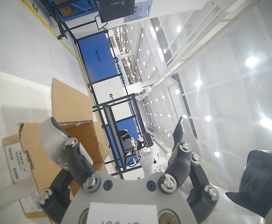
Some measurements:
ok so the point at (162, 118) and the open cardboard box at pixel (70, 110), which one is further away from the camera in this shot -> the point at (162, 118)
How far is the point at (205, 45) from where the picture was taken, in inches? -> roughly 149.6 inches
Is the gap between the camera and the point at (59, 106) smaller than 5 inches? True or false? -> false
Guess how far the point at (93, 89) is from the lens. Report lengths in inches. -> roughly 125.8 inches
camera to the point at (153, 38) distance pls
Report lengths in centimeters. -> roughly 469.4 centimeters
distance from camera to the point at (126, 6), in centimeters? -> roughly 207.7 centimeters
